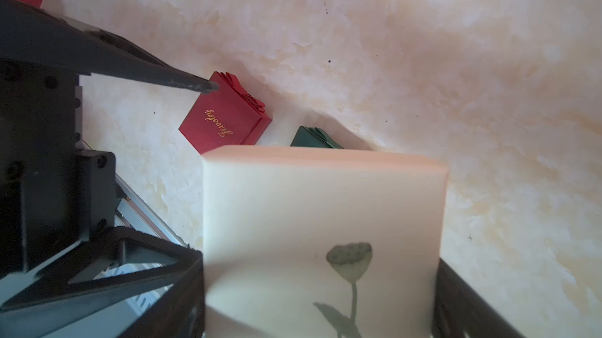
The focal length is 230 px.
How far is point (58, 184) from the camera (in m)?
0.117
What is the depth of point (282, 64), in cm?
29.0
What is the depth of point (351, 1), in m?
0.269
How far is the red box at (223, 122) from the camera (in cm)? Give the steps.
Real span ~ 8.7 cm
Edges: (201, 153), (246, 91)
Span in the image = sqrt((246 - 201)**2 + (153 - 91)**2) = 77 px
Distance from the camera = focal length * real span / span in the image = 230 * 8.7 / 77 = 26.0 cm
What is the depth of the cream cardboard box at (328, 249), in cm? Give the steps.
Real span ~ 7.5 cm
Edges: (203, 249), (439, 249)
Span in the image = 439 - 203 = 236 px
Distance from the camera = focal length * real span / span in the image = 230 * 7.5 / 236 = 7.3 cm
